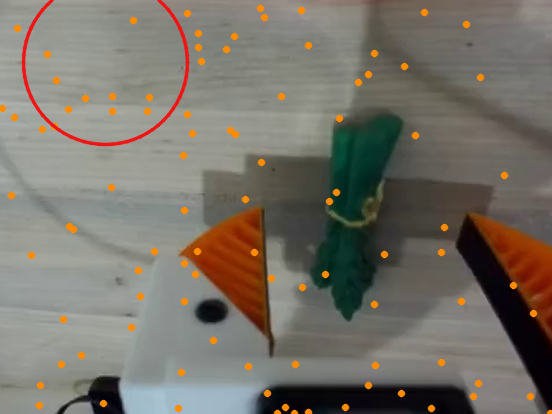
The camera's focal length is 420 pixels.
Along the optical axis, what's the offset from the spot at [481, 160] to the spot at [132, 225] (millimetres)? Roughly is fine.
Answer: Approx. 33 mm
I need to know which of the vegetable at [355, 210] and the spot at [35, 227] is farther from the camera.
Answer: The spot at [35, 227]
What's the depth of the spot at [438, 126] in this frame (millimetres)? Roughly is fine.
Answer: Approx. 196 mm
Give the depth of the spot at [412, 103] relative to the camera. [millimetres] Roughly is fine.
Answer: Approx. 191 mm
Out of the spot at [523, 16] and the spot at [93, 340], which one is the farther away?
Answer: The spot at [93, 340]
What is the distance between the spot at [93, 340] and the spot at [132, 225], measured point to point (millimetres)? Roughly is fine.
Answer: Approx. 103 mm
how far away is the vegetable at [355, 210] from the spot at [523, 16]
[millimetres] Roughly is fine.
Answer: Approx. 103 mm
